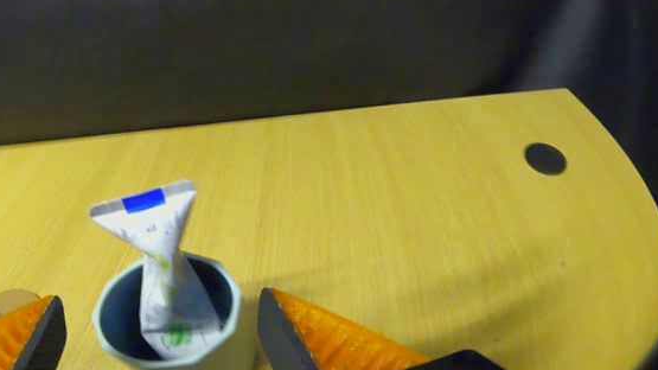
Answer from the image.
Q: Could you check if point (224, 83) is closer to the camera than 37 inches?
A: yes
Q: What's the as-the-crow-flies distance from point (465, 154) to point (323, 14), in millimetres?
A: 227 millimetres
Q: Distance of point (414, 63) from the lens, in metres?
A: 0.444 metres
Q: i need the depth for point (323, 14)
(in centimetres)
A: 38.6 centimetres
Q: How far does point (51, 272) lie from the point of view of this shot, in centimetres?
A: 28.0 centimetres
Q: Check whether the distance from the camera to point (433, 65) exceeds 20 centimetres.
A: yes
